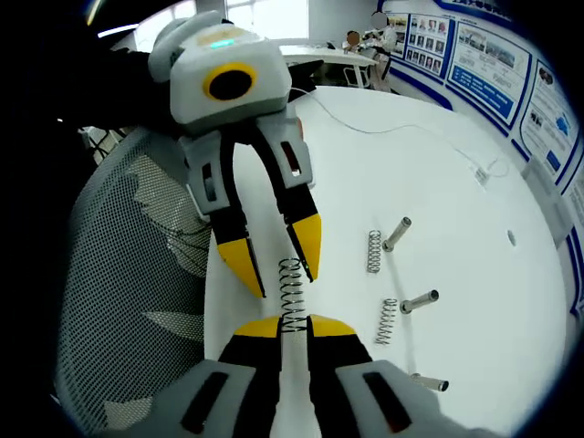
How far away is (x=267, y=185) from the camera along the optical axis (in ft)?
0.938

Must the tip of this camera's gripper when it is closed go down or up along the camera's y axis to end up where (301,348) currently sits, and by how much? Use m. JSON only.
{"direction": "down", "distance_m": 0.062}

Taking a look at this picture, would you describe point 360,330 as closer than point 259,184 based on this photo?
Yes

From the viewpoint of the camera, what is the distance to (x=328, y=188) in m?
0.280

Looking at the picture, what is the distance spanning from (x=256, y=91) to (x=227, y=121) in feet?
0.106

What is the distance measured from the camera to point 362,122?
404 mm

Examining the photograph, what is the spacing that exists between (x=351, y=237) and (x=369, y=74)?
2514 millimetres

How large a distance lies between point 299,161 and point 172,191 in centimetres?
20.5

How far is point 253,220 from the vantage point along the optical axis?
25.1cm

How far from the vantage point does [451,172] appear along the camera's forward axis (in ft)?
1.033

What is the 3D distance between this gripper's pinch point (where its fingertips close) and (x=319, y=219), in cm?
6.8

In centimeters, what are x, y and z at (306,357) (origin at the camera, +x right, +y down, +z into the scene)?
(1.1, 13.2, 16.1)

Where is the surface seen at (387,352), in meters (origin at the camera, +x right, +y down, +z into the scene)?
(0.099, 0.136, 0.156)

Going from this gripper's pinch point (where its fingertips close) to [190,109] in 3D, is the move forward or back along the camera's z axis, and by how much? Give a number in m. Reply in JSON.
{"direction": "back", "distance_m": 0.041}

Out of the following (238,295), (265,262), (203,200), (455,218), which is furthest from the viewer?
(455,218)

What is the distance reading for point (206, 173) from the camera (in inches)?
4.67

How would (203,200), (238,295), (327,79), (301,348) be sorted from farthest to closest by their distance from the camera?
(327,79) → (238,295) → (301,348) → (203,200)

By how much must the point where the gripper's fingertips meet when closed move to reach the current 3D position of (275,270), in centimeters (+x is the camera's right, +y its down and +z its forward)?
(-2.7, -1.1, 8.8)

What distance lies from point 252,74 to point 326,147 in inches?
11.19

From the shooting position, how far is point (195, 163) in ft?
0.376

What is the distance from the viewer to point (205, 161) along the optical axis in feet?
0.380

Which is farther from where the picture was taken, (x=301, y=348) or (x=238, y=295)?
(x=238, y=295)

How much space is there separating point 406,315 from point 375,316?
0.041 meters

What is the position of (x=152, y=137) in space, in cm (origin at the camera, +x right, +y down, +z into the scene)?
(-19.0, -11.8, 18.4)

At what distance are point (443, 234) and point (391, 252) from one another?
107 millimetres

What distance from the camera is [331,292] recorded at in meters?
0.198

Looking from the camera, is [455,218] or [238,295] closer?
[238,295]
